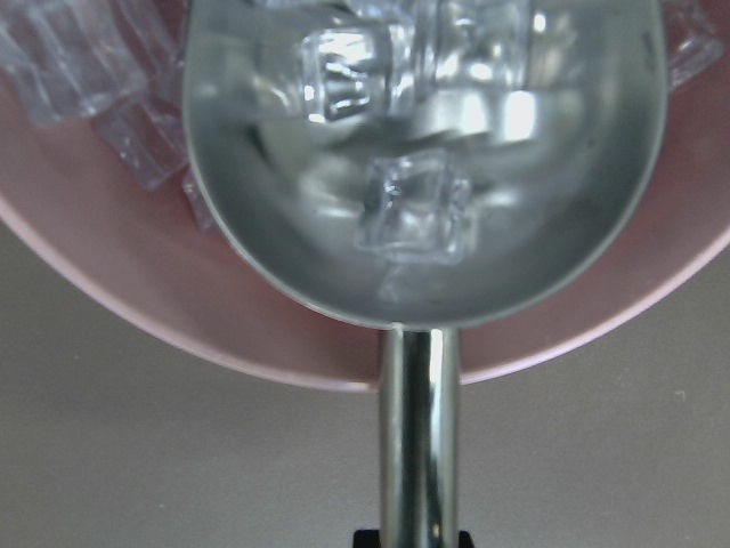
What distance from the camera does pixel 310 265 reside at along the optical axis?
114 millimetres

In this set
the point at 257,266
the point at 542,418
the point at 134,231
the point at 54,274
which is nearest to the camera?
the point at 257,266

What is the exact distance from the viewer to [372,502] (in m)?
0.210

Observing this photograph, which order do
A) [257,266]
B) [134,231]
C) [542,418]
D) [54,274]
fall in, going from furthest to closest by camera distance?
[542,418]
[54,274]
[134,231]
[257,266]

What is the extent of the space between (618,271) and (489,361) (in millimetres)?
44

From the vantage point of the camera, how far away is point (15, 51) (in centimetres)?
12.4

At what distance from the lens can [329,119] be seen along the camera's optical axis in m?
0.113

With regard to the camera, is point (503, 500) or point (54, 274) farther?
point (503, 500)

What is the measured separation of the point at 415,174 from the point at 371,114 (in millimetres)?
16

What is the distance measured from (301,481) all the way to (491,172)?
0.484ft

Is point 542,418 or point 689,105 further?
point 542,418

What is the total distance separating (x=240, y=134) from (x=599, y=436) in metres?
0.190

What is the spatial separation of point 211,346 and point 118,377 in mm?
89

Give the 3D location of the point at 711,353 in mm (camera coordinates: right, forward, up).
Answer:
(146, 223, -34)

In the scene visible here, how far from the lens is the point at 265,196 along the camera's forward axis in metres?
0.116

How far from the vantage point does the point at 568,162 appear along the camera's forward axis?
0.115m

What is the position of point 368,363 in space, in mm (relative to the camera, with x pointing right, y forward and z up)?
(1, 136, -24)

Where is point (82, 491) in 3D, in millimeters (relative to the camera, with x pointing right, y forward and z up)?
(-106, 196, -82)

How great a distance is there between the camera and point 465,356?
0.138 metres

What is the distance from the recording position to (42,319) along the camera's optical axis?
0.189 m

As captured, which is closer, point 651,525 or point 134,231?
point 134,231

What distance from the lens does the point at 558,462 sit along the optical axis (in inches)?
8.61

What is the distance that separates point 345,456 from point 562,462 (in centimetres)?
9.1
